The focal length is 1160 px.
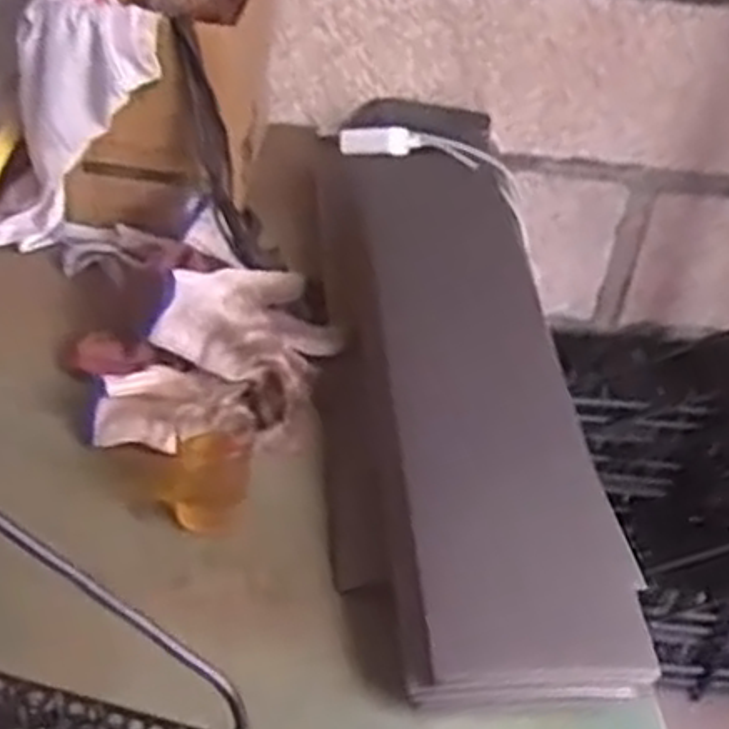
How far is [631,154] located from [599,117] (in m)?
0.067

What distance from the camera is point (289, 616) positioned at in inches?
32.30

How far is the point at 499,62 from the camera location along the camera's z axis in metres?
1.385

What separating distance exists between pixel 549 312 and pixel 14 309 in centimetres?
76.6

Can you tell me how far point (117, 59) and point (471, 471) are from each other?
0.513 m

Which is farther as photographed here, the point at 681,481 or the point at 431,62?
the point at 681,481

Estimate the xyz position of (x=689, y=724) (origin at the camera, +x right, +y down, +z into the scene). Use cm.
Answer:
(42.1, 46.7, 150.8)

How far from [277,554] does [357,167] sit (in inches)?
22.29

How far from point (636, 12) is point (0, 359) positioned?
0.803 meters

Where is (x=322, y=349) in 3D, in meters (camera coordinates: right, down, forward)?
(-0.038, -0.014, 1.041)

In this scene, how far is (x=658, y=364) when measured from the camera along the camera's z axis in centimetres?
152.3

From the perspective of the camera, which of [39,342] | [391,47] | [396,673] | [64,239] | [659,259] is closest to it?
[396,673]

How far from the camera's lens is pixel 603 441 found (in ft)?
5.060

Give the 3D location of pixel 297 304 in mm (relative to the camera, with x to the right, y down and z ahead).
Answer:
(-61, -55, 1056)

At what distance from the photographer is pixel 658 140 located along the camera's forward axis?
142.7 cm

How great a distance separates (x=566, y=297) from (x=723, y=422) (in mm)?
258

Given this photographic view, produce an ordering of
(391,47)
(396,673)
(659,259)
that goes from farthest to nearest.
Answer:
(659,259), (391,47), (396,673)

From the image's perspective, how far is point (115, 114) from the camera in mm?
1076

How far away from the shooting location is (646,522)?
5.232 feet

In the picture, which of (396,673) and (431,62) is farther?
(431,62)

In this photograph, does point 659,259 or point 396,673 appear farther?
point 659,259

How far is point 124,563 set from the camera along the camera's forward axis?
84.7cm

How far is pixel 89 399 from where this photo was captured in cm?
95.1
